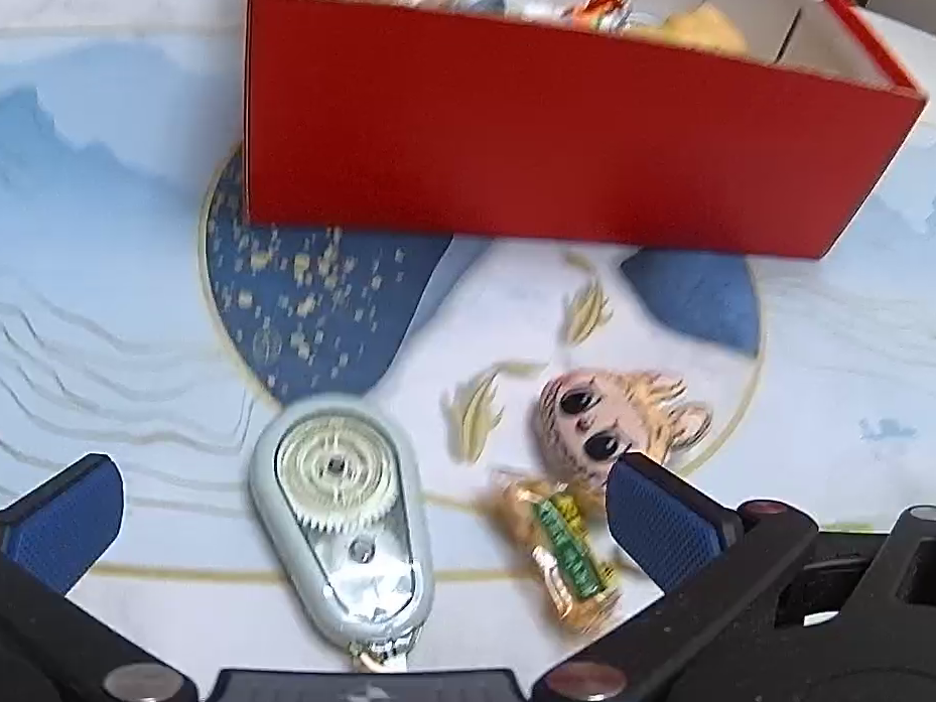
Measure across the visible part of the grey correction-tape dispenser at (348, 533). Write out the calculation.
True size ≈ 4.6 cm
Edges: (274, 549), (425, 518)
Apparent size = √((425 − 274)² + (549 − 518)²) = 154 px
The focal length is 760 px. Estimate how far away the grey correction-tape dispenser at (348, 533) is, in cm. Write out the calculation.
Distance from the camera = focal length × true size / apparent size = 760 × 4.6 / 154 = 22.7 cm
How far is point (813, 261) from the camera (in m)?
0.333
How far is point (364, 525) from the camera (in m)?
0.216
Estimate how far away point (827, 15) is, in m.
0.310
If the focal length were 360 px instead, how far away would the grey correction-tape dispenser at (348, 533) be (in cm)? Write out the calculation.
Distance from the camera = focal length × true size / apparent size = 360 × 4.6 / 154 = 10.8 cm
